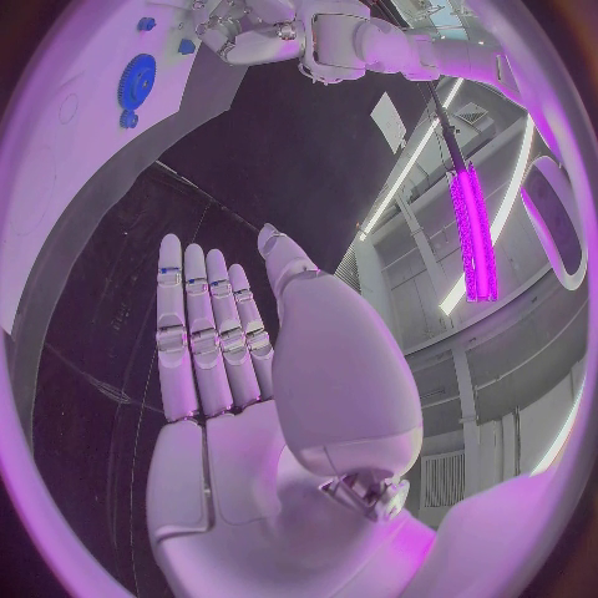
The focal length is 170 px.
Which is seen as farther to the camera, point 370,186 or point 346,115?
point 370,186

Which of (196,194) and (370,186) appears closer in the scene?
(196,194)

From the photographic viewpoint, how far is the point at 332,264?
50.39 inches

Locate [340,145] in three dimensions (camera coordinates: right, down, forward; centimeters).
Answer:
(28.9, -74.9, 84.4)

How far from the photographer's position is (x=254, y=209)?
0.94 metres

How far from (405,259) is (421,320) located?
912mm

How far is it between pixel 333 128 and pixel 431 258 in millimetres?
1902

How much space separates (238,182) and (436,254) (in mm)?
2855

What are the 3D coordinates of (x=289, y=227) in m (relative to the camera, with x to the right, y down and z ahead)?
(-0.024, -0.367, 1.051)

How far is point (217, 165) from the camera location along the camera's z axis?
761 millimetres

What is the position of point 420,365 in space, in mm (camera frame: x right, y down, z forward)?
(1521, 647, 1616)

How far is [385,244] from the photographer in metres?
2.89

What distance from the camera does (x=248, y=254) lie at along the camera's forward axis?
3.052 ft

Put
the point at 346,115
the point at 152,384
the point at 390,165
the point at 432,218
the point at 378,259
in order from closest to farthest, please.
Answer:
the point at 152,384, the point at 346,115, the point at 390,165, the point at 432,218, the point at 378,259

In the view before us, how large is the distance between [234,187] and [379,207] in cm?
220.9

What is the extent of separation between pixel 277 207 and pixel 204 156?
19.27 inches

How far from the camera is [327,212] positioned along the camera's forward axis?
3.467ft

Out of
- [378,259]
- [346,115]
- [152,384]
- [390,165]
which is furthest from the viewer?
[378,259]

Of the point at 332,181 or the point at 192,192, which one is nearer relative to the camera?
the point at 192,192

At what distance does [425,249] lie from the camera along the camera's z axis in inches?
72.64

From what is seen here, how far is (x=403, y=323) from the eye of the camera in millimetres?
2367

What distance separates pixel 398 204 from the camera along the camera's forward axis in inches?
101.23

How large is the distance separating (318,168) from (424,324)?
2.35 m
